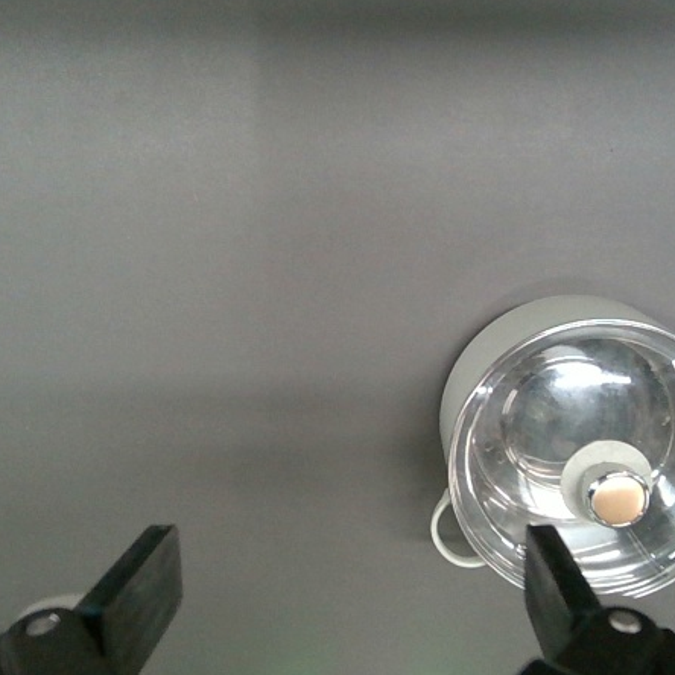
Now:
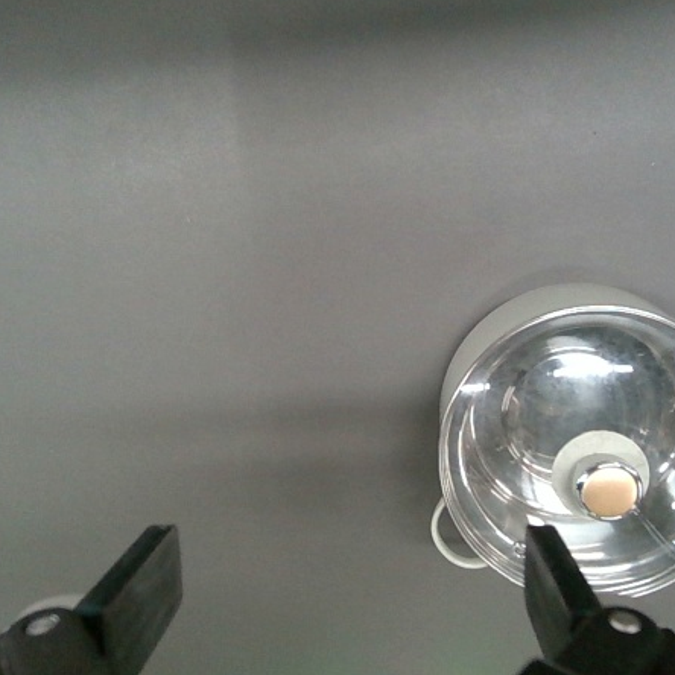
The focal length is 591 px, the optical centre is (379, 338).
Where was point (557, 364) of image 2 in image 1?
[558, 372]
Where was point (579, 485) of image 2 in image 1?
[591, 492]
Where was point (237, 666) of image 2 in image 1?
[209, 657]
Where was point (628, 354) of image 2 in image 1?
[628, 367]
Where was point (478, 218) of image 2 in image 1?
[492, 222]
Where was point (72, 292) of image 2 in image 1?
[63, 264]
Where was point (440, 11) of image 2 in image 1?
[472, 14]
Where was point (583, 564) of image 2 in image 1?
[582, 566]
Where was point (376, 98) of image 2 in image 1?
[401, 93]
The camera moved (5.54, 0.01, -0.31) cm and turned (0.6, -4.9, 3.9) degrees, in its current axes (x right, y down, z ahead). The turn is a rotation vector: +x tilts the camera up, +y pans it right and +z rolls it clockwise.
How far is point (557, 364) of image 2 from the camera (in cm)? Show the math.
Match in image 1: (558, 372)
Lens distortion: small
With the camera's turn undone = (558, 372) rotated by (-0.6, 4.9, -3.9) degrees = (617, 365)
Disparity in x = 617 - 557 = 60 px
Pixels from centre = 617 - 379 = 238 px
Depth = (focal length * move right - pixels from centre * move ahead) / disparity = (591 * 5.54 - 238 * (-0.31)) / 60 = (3274.14 - (-73.78)) / 60 = 3347.92 / 60 = 55.8 cm
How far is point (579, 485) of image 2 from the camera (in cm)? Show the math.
Match in image 1: (591, 492)
Lens distortion: small
With the camera's turn undone = (591, 492) rotated by (-0.6, 4.9, -3.9) degrees = (661, 487)
Disparity in x = 661 - 579 = 82 px
Pixels from centre = 661 - 379 = 282 px
Depth = (focal length * move right - pixels from centre * move ahead) / disparity = (591 * 5.54 - 282 * (-0.31)) / 82 = (3274.14 - (-87.42)) / 82 = 3361.56 / 82 = 41.0 cm
